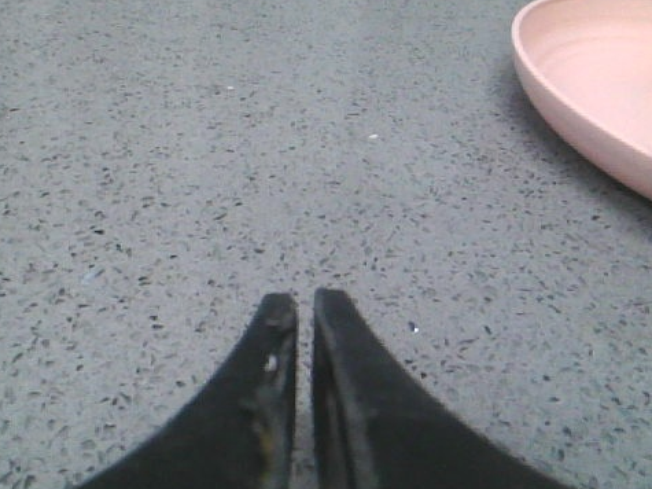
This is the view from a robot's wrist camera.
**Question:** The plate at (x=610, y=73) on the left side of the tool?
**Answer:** No

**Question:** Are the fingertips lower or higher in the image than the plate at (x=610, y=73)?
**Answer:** Lower

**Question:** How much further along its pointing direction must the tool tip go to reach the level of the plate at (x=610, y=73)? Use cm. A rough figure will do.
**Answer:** 22 cm

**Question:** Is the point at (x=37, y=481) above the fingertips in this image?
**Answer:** No

